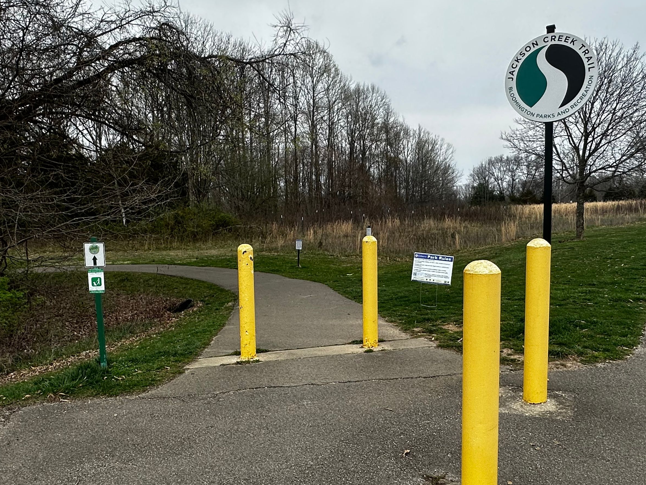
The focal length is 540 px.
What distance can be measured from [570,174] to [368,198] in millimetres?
17048

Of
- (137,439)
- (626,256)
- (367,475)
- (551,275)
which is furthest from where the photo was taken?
(626,256)

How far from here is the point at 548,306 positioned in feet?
12.4

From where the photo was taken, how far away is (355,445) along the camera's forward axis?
11.5 ft

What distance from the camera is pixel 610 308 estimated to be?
7549 mm

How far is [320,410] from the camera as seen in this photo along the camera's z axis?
4.18 meters

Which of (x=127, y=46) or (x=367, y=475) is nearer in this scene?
(x=367, y=475)

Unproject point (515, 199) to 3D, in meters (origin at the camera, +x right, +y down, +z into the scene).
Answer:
(16.46, -3.57, 46.77)

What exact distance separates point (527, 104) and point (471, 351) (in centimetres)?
230

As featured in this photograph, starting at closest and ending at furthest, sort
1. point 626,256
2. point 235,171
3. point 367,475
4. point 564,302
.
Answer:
point 367,475, point 564,302, point 626,256, point 235,171

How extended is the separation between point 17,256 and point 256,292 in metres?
4.83

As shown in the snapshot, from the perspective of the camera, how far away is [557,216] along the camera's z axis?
31.1 metres

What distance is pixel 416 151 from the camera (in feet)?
177

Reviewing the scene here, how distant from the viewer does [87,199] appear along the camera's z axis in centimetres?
982

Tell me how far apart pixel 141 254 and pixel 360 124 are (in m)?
24.9

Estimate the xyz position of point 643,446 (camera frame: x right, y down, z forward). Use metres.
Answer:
(2.02, 1.29, 3.35)

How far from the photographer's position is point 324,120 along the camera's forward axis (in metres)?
41.7

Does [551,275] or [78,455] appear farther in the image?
[551,275]

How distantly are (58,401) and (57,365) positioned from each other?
272 centimetres

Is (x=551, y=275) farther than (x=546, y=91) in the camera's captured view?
Yes

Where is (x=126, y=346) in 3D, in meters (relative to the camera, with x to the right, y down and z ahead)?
(-2.84, 1.51, 7.77)

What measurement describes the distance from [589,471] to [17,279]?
11.2 m

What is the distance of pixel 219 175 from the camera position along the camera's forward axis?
10.2 m
